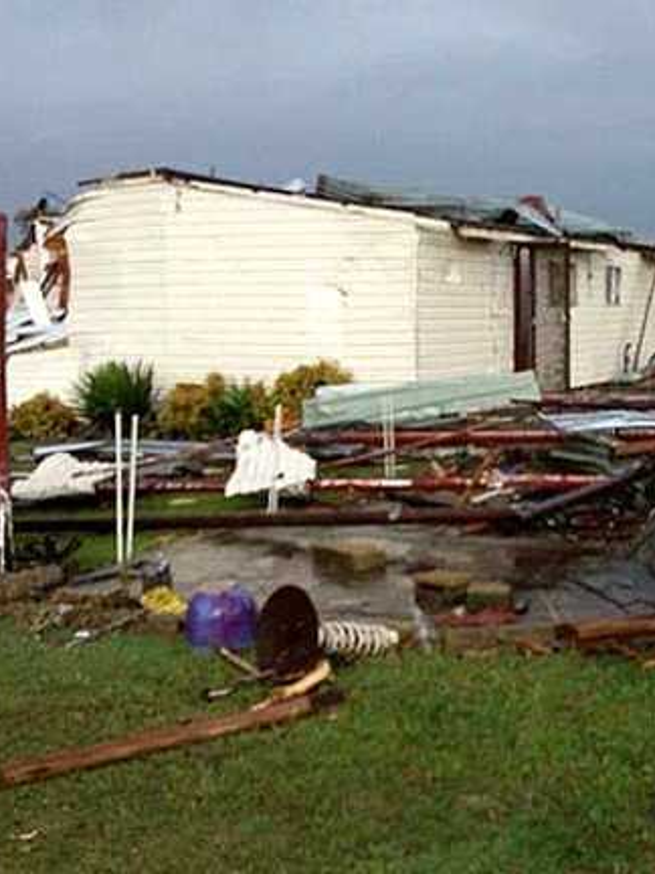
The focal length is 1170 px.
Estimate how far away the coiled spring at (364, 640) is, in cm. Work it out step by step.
Edge pixels: (318, 638), (400, 638)
Physical size ~ 37.5 cm
Size in pixels = 400 - 318 = 82 px
Distance = focal length * physical size / size in pixels = 1170 * 37.5 / 82 = 535.1 cm
